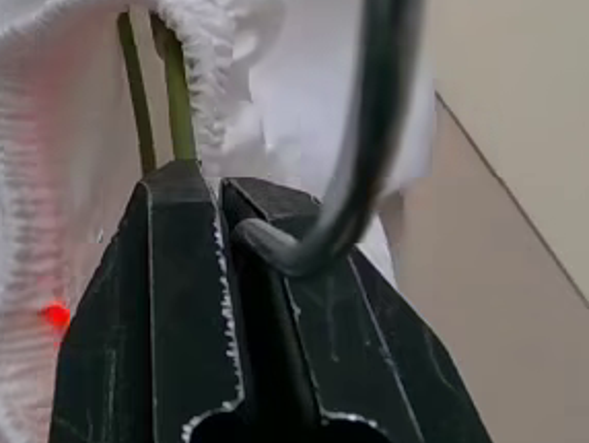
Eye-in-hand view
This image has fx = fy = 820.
[INFO] pixel (540, 149) distance from lens (centimeters): 38.3
[INFO] proximity winner pixel (211, 338) vs pixel (563, 188): pixel (211, 338)
[INFO] range pixel (470, 419) to pixel (470, 73) (centimeters): 34.8
